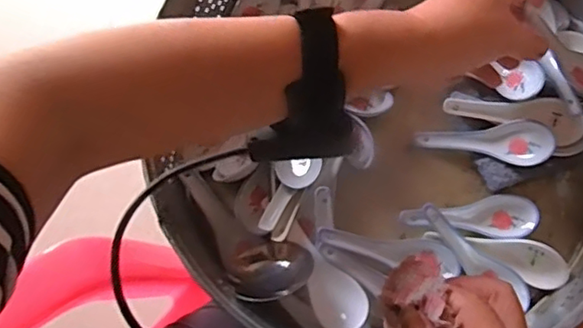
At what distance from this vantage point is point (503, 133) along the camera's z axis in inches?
19.24

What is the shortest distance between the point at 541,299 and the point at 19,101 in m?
0.411

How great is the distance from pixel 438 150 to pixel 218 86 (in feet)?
0.863

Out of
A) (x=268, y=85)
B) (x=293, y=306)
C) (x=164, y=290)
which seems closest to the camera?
(x=268, y=85)

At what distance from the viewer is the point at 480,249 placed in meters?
0.489

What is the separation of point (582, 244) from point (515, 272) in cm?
6.9

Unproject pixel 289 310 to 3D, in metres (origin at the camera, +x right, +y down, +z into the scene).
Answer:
(0.001, 0.116, 0.470)

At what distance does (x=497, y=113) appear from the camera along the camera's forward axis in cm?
48.8

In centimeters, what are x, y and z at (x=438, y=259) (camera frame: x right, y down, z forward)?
(13.0, 8.5, 49.6)

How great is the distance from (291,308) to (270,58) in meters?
0.227

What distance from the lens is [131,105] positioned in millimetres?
310

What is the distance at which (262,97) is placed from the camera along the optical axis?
335mm

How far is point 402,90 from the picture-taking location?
520 millimetres

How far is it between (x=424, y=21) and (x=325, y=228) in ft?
0.681

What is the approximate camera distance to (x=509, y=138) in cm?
48.8

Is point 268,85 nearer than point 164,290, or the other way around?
point 268,85

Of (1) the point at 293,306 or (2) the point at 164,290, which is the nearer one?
(1) the point at 293,306

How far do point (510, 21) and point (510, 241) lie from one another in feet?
0.664

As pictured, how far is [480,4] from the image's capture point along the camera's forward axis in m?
0.354

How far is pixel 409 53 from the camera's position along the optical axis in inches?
13.82

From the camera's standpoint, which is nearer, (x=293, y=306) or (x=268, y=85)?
(x=268, y=85)

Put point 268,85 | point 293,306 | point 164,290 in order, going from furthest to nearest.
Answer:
point 164,290 > point 293,306 > point 268,85

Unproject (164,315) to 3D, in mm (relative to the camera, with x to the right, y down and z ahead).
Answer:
(-128, 159, 649)
